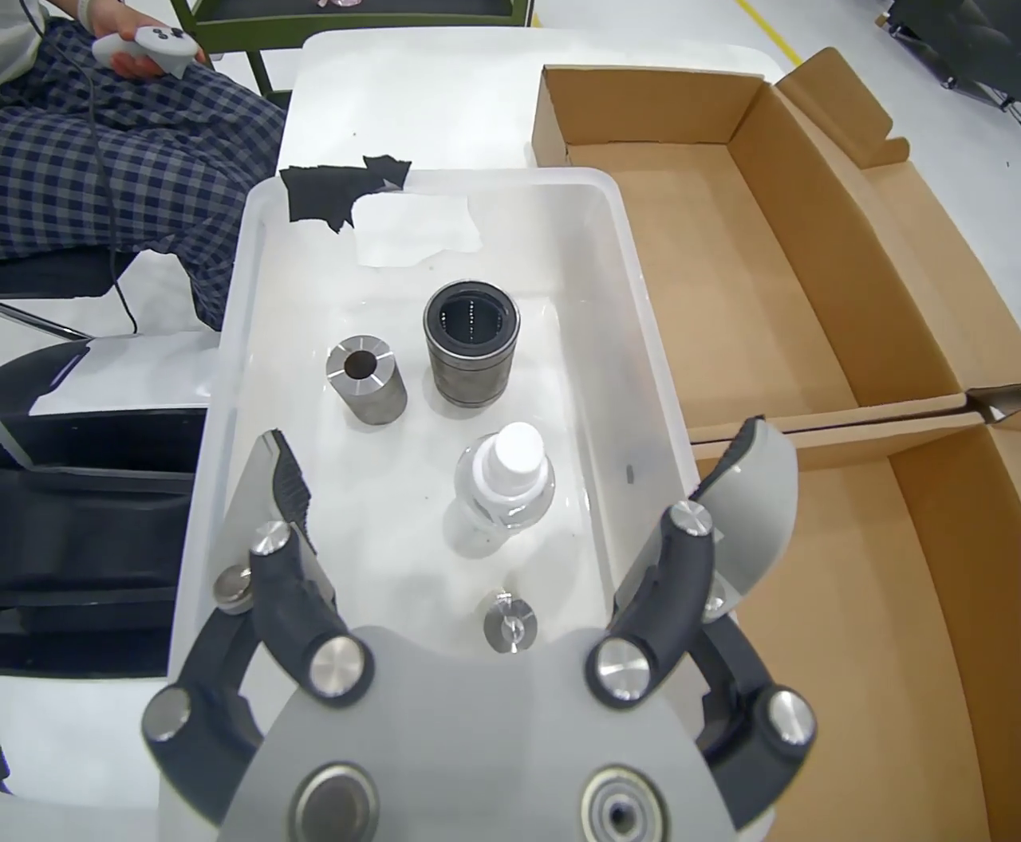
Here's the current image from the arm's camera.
1. What would you say the width of the small stubby metal cylinder seen at (363, 372) is, in centimeters?
3.4
2. I need the length of the small stubby metal cylinder seen at (363, 372). Measure in centimeters.
5.7
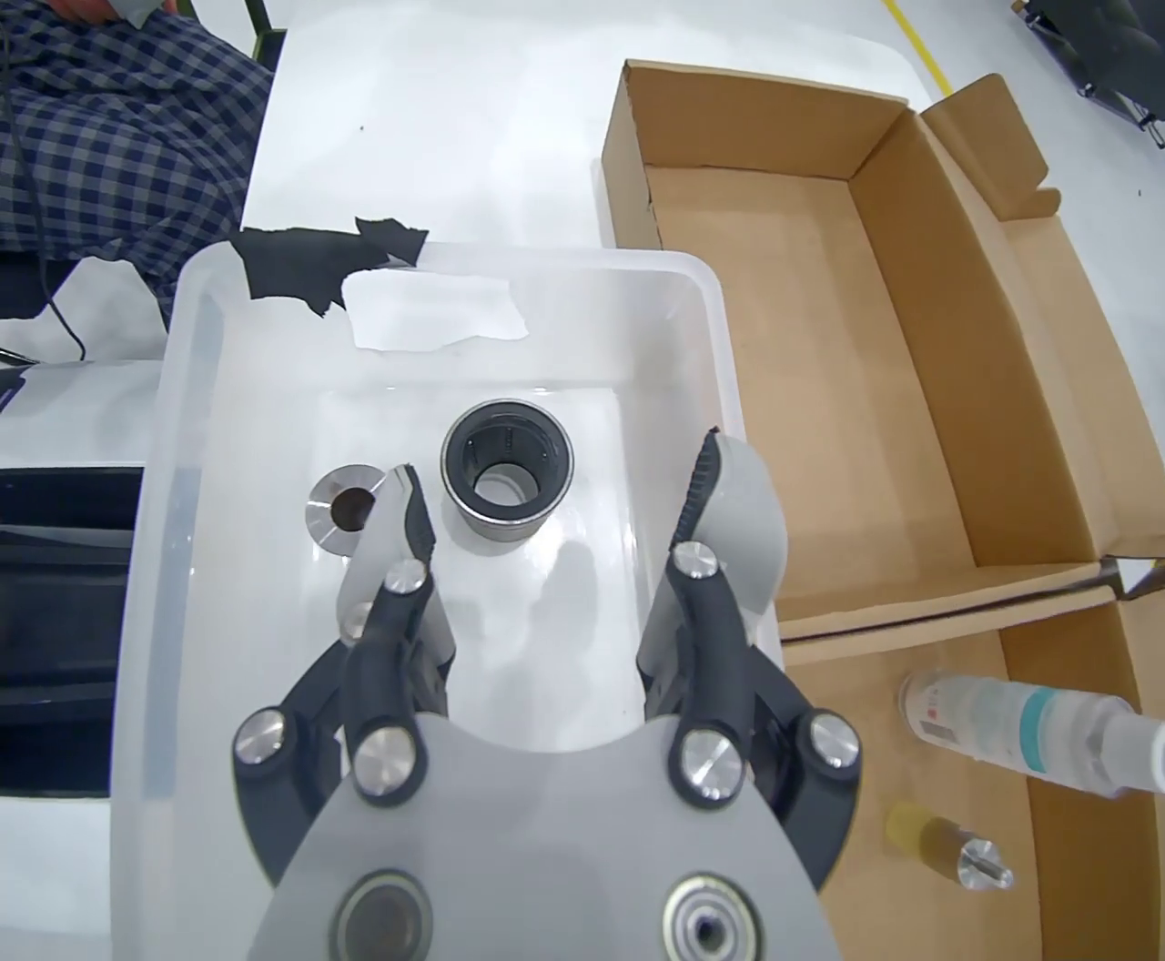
3. What would you say the width of the black cylindrical bearing seen at (511, 445) is, in centimeters?
5.1
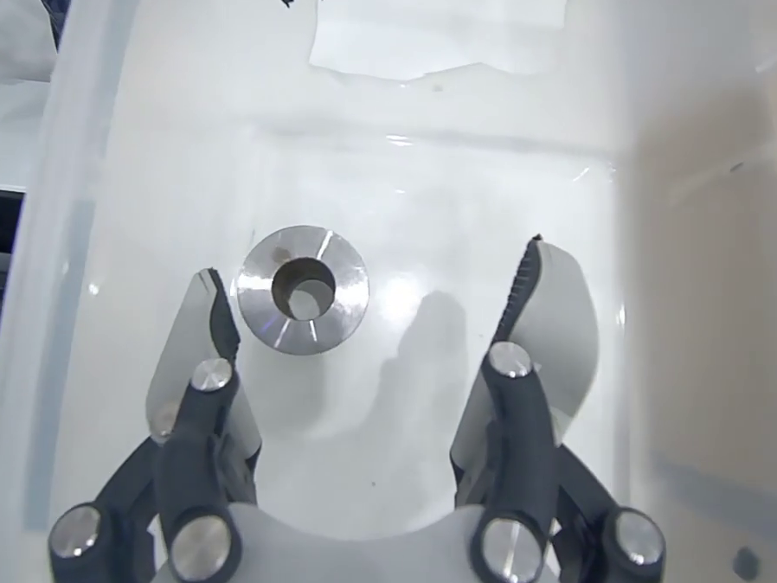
4. What would you say the width of the silver metal cylinder seen at (303, 286) is, in centimeters?
3.7
